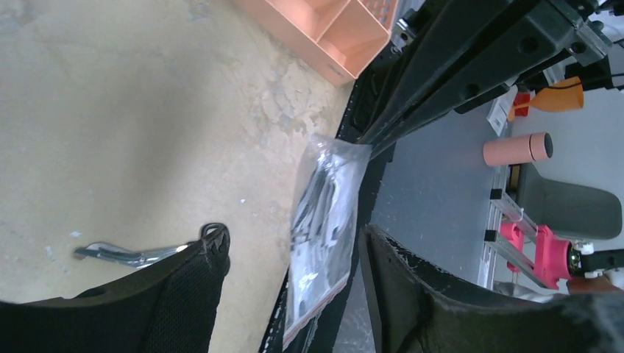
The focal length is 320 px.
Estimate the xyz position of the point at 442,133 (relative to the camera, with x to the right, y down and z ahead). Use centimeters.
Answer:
(27.2, -9.9, 68.1)

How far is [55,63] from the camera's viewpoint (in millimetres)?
280

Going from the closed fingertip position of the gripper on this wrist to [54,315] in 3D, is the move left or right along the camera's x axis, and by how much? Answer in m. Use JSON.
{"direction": "left", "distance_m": 0.032}

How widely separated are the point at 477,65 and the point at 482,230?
0.72 metres

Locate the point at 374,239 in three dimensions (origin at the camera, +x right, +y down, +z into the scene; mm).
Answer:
(25, 26, 137)

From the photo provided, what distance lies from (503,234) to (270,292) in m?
0.71

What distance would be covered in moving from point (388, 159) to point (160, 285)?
508 mm

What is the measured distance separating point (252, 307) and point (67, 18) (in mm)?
352

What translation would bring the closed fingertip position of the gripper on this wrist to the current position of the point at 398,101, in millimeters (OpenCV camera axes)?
(55, -70, 33)

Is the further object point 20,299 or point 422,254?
point 422,254

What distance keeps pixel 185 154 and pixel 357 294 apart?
32.3 centimetres

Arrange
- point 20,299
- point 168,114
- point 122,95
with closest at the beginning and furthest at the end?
point 20,299 → point 122,95 → point 168,114

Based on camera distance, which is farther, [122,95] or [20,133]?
[122,95]

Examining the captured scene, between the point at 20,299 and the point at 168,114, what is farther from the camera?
the point at 168,114

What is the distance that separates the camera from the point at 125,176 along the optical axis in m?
0.31

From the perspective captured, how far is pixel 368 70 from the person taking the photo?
537mm

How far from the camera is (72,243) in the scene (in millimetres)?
277

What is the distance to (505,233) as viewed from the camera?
33.27 inches

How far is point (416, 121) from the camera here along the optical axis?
0.599 feet

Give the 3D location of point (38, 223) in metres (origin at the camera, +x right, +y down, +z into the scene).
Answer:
(-0.235, 0.037, 0.264)

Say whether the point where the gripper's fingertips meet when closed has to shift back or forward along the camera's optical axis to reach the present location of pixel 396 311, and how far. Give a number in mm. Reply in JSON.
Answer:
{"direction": "back", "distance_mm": 49}

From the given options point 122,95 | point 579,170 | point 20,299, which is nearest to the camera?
point 20,299

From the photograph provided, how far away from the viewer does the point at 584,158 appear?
2.16m

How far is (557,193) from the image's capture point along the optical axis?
2.21 metres

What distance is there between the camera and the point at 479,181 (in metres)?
0.78

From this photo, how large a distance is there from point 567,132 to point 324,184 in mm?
2760

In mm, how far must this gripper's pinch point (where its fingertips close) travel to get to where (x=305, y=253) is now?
37
